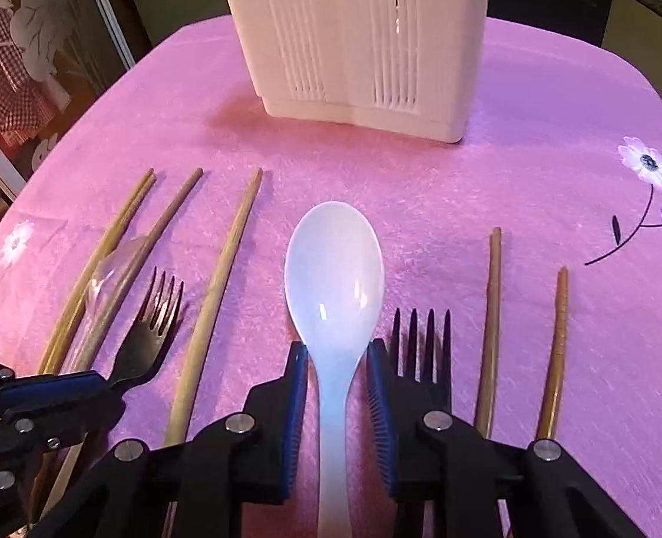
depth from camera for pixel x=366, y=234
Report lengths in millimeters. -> 137 millimeters
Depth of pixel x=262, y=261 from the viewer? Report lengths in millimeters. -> 166 millimeters
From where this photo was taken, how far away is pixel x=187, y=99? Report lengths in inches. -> 10.2 inches
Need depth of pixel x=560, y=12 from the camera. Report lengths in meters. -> 0.613 meters
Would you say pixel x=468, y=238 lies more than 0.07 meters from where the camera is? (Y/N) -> Y
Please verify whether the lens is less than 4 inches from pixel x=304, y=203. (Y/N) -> N
